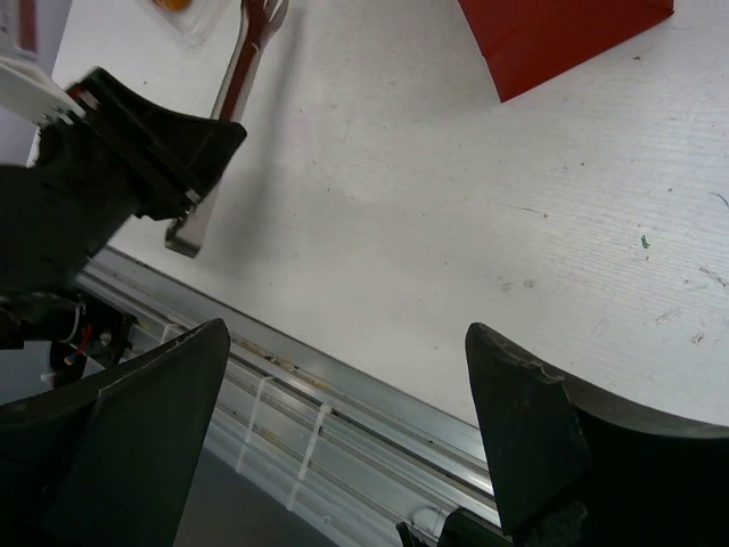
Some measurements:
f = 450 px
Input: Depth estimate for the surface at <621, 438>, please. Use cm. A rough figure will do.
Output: 6
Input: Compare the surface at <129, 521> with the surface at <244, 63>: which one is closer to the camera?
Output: surface at <129, 521>
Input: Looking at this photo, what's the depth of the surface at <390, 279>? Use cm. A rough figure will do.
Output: 36
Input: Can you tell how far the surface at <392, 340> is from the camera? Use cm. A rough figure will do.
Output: 35
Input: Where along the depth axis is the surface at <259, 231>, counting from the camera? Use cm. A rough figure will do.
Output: 43
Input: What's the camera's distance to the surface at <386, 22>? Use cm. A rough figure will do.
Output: 38
